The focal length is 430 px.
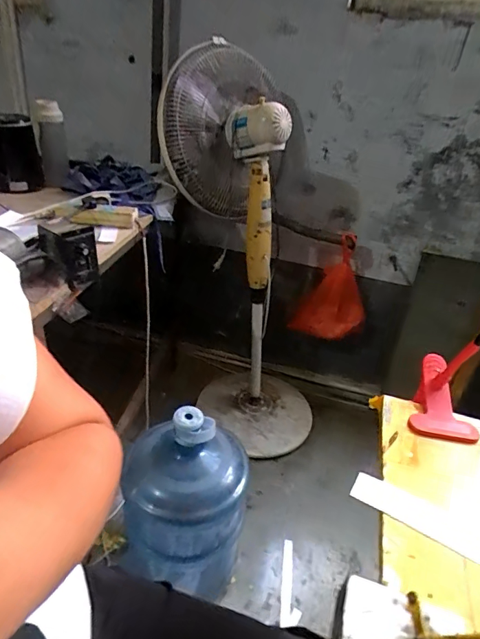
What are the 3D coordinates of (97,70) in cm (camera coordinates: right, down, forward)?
(-46.5, -81.2, 139.1)

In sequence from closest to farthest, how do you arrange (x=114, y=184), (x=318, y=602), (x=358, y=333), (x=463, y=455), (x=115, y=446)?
(x=115, y=446) → (x=463, y=455) → (x=318, y=602) → (x=114, y=184) → (x=358, y=333)

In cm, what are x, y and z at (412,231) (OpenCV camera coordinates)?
(54.6, -27.8, 135.5)

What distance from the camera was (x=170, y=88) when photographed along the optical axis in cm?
100.8

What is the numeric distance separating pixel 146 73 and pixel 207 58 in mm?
321

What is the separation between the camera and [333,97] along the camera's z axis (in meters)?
1.233

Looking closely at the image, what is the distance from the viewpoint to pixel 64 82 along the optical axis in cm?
143.6

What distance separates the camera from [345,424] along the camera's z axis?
1443 millimetres

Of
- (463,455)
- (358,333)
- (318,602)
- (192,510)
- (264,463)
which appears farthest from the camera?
(358,333)

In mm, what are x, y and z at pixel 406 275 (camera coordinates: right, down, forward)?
(550, -144, 1409)

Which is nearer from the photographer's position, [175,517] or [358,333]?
[175,517]

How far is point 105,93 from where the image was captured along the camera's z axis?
1405 millimetres

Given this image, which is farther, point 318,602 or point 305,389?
point 305,389

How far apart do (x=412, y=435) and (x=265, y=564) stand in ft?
2.532

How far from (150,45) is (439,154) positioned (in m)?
0.908

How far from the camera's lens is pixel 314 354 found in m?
1.636

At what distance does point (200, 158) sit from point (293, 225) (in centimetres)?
40.0

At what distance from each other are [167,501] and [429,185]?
113.7 centimetres

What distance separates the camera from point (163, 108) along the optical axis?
40.86 inches

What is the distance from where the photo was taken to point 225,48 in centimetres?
111.5

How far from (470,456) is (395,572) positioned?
0.174m

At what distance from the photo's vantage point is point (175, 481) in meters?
0.798
